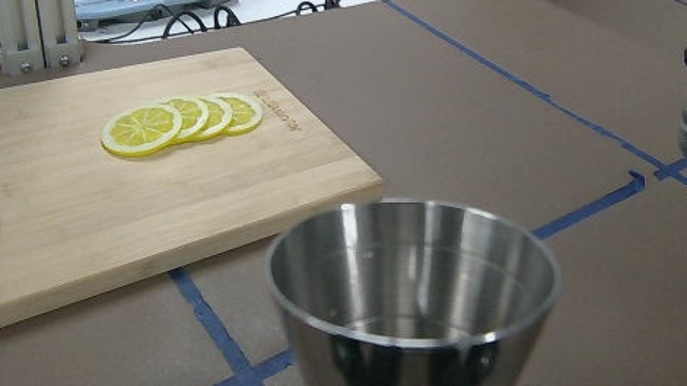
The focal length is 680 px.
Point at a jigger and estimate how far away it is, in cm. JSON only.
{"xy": [416, 303], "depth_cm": 14.5}
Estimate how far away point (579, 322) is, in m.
0.415
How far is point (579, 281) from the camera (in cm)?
44.6
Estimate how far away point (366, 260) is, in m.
0.144
